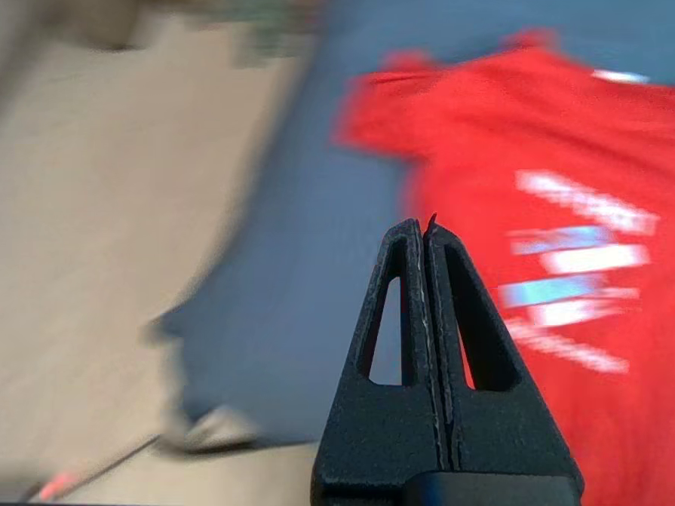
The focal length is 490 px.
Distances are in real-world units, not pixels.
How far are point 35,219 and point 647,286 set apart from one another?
3.306 feet

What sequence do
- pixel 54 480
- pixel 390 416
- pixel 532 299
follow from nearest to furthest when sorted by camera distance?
pixel 390 416
pixel 532 299
pixel 54 480

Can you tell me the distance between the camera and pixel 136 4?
1.043 meters

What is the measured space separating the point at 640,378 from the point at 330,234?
1.035 feet

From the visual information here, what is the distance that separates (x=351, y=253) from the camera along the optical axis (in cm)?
43.0

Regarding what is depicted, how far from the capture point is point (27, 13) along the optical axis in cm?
100.9

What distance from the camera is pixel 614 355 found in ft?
1.412

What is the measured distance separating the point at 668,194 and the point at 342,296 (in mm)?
362

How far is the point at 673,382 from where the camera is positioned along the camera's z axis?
0.431 m

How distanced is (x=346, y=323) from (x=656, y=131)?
15.53 inches

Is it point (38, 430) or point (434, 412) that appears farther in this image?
point (38, 430)

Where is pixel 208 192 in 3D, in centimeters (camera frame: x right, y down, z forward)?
(-25.8, -12.2, 101.1)

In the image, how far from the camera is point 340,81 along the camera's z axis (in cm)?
47.5

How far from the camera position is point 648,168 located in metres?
0.490

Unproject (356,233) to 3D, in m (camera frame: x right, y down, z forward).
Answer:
(0.017, -0.017, 0.435)

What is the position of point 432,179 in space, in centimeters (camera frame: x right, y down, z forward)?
(8.8, -6.7, 44.5)

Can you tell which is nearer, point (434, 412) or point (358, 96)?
point (434, 412)

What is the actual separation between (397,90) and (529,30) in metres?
0.184

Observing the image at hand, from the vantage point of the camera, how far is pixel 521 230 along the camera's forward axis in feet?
1.481

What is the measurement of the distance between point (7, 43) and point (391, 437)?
3.928 ft

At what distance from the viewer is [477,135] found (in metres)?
0.467

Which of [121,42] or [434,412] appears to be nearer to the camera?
[434,412]

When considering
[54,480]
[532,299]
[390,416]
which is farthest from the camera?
[54,480]
